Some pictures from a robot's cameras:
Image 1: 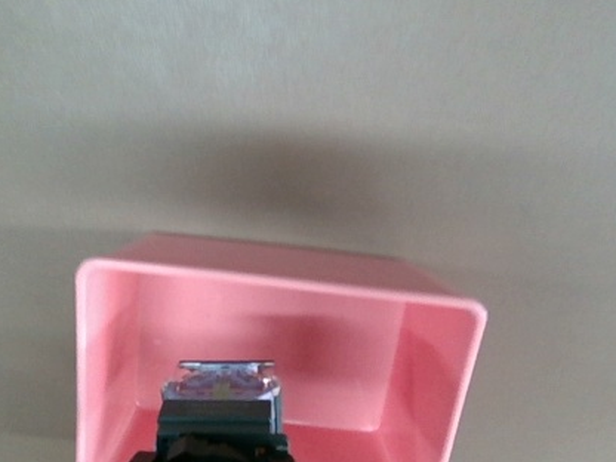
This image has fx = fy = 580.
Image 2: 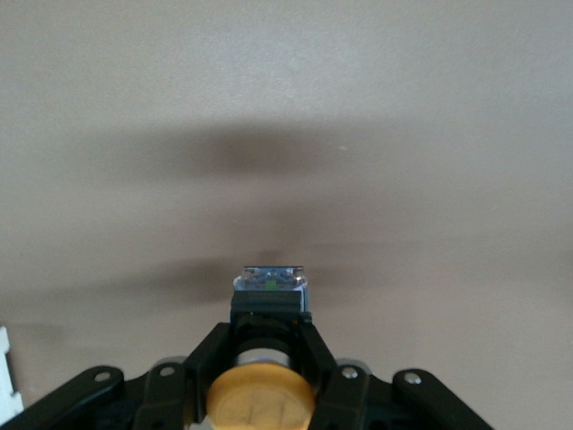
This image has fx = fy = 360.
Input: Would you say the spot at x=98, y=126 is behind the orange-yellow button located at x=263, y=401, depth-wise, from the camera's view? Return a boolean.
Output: true
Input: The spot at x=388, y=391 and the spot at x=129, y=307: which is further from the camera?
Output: the spot at x=129, y=307
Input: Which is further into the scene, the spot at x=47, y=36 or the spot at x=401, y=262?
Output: the spot at x=401, y=262
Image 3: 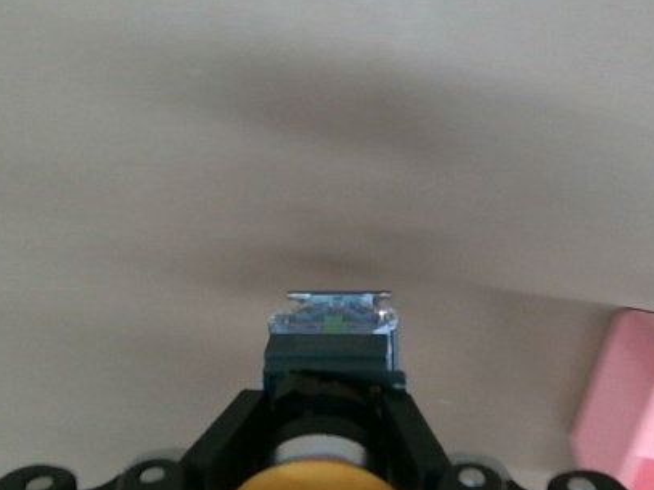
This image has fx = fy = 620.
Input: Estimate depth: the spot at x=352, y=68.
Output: 0.305m
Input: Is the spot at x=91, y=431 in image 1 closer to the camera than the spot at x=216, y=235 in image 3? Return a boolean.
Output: true
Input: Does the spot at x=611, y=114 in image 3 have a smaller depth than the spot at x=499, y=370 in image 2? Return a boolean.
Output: false
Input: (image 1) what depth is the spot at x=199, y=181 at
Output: 0.256m
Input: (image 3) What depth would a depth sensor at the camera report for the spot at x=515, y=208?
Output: 0.326m
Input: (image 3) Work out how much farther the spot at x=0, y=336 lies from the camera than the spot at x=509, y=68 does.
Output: 0.063m
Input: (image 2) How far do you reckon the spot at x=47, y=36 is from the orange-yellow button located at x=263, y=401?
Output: 0.209m
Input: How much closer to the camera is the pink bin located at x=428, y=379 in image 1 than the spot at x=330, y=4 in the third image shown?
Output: 0.056m
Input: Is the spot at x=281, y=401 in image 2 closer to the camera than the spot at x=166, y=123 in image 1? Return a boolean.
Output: true
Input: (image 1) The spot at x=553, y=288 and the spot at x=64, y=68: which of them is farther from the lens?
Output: the spot at x=553, y=288
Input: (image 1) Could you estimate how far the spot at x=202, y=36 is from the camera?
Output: 0.241m
